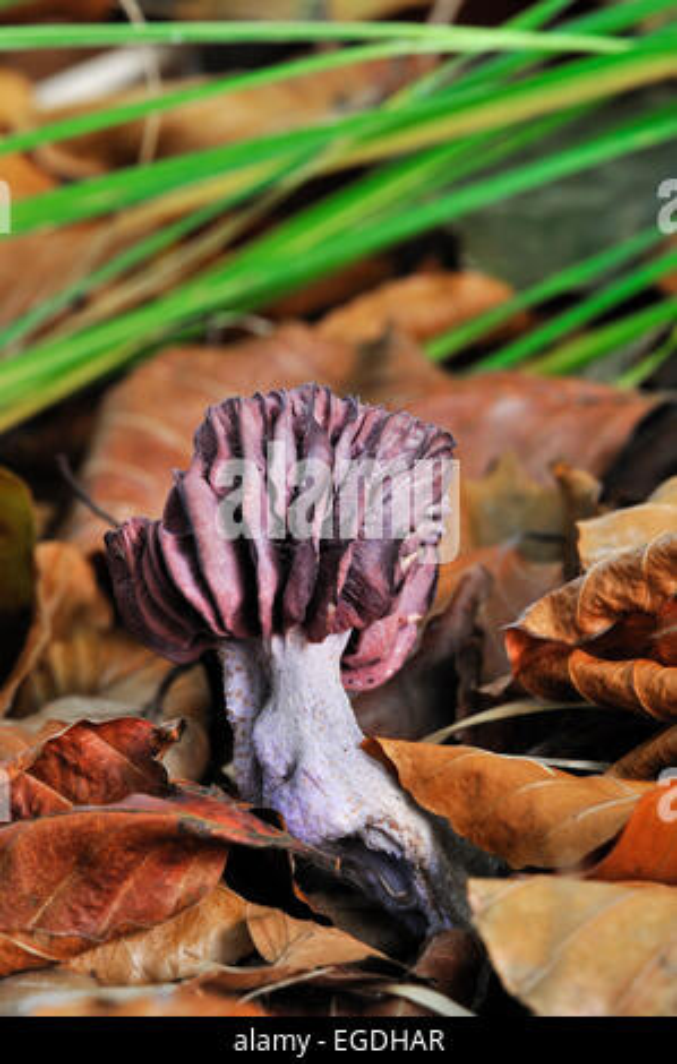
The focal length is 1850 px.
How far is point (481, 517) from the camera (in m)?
0.281
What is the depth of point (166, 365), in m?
0.330
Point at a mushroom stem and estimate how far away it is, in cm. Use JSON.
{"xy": [331, 773], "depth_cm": 22.1}
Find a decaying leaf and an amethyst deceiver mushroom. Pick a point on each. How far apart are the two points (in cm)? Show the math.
Decaying leaf: pixel (515, 802), depth: about 21.2 cm
Amethyst deceiver mushroom: pixel (306, 612), depth: about 22.0 cm
Offset in the image plane: about 3.2 cm
Depth offset = 22.0 - 21.2 = 0.8 cm
Straight-line distance = sqrt(offset in the image plane^2 + depth offset^2) = sqrt(3.2^2 + 0.8^2) = 3.3 cm
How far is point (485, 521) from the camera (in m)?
0.281
